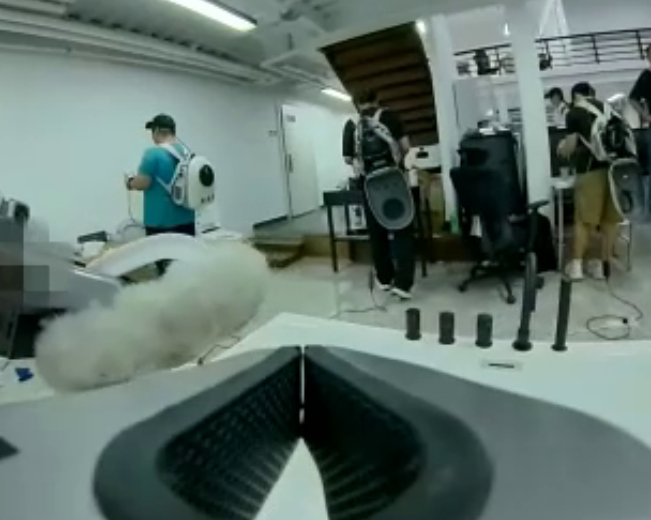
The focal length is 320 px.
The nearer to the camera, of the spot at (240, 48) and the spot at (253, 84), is the spot at (240, 48).
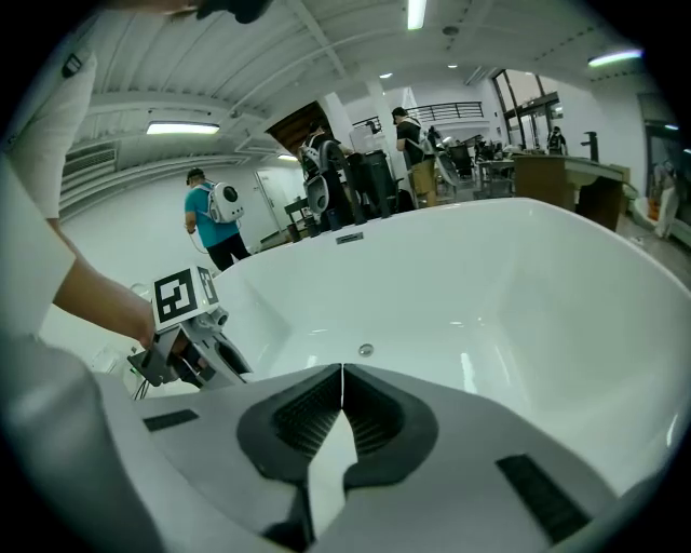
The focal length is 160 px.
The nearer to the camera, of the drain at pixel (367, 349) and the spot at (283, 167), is the drain at pixel (367, 349).
